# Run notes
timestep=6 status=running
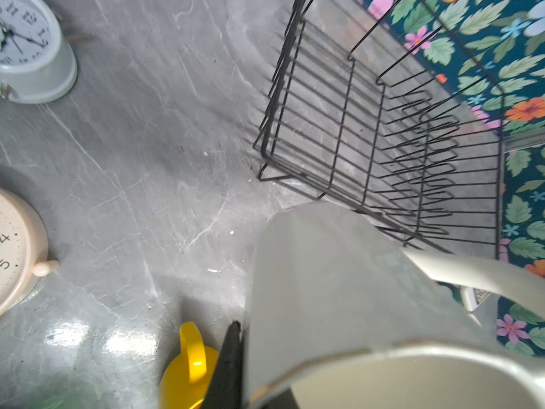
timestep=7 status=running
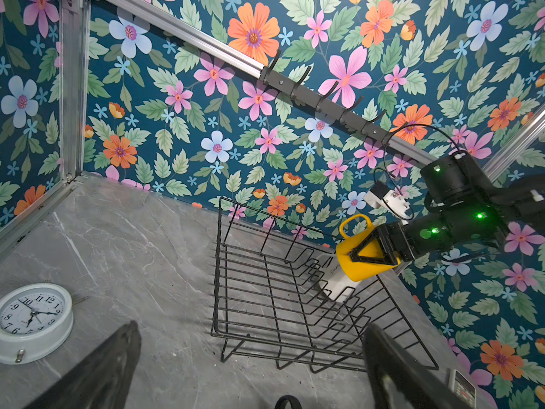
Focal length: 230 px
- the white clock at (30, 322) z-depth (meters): 0.26
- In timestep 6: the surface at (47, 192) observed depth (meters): 0.21
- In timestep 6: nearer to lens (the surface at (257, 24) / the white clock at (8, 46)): white clock at (8, 46)
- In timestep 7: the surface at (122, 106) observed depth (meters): 0.54
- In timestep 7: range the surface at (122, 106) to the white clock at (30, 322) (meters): 0.47
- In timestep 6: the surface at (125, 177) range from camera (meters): 0.25
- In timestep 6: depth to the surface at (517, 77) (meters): 0.60
